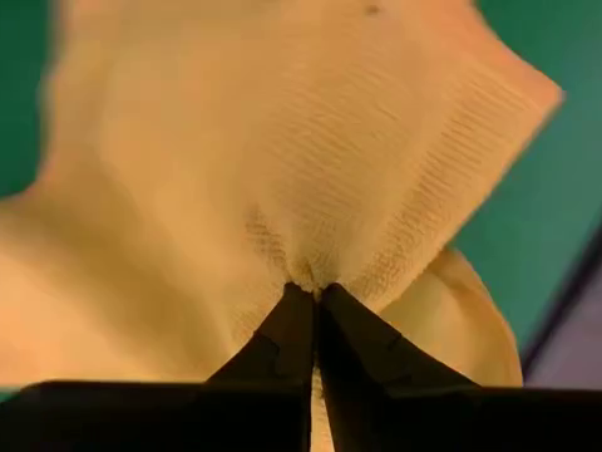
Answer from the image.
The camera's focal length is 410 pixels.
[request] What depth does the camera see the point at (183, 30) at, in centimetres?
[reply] 12.8cm
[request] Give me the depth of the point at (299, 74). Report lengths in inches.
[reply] 4.6in
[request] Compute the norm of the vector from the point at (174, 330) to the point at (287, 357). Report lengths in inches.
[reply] 4.4in
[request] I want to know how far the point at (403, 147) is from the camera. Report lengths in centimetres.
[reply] 11.7cm
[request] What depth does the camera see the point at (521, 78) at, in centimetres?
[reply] 11.2cm
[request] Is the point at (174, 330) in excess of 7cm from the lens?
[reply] Yep
